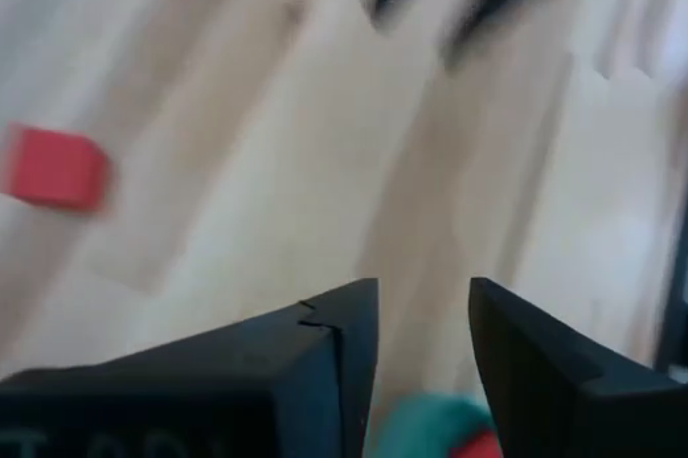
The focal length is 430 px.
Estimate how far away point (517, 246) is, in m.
0.30
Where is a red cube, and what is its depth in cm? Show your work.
Position in the image: (54, 167)
Endpoints: (51, 207), (63, 132)
Span in pixels = sqrt((63 - 51)^2 + (207 - 132)^2) = 76 px
True span ≈ 3.4 cm
Depth = focal length * true span / span in pixels = 430 * 3.4 / 76 = 19.2 cm
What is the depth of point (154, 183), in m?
0.23
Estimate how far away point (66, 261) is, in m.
0.21
